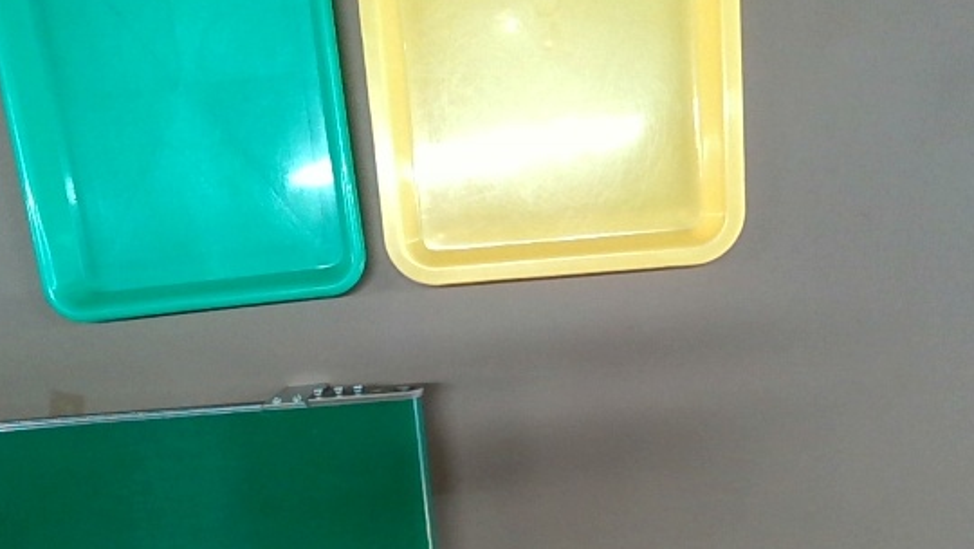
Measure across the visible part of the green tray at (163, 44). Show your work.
True size ≈ 25.0 cm
Edge pixels: (9, 124), (340, 81)
Size in pixels = √((340 - 9)² + (124 - 81)²) = 334 px
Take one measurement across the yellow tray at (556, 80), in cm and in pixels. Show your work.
True size ≈ 26.4 cm
Edge pixels: (370, 101), (739, 90)
Size in pixels = √((739 - 370)² + (101 - 90)²) = 369 px
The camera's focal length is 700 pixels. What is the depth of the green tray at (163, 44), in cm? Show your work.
Distance = focal length × true size / size in pixels = 700 × 25.0 / 334 = 52.4 cm
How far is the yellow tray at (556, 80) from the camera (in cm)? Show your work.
Distance = focal length × true size / size in pixels = 700 × 26.4 / 369 = 50.1 cm
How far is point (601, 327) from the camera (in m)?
0.55
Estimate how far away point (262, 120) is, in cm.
53.1
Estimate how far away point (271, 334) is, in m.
0.56
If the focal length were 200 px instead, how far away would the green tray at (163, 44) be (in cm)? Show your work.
Distance = focal length × true size / size in pixels = 200 × 25.0 / 334 = 15.0 cm
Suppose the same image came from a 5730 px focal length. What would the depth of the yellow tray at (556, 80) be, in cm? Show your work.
Distance = focal length × true size / size in pixels = 5730 × 26.4 / 369 = 410.0 cm
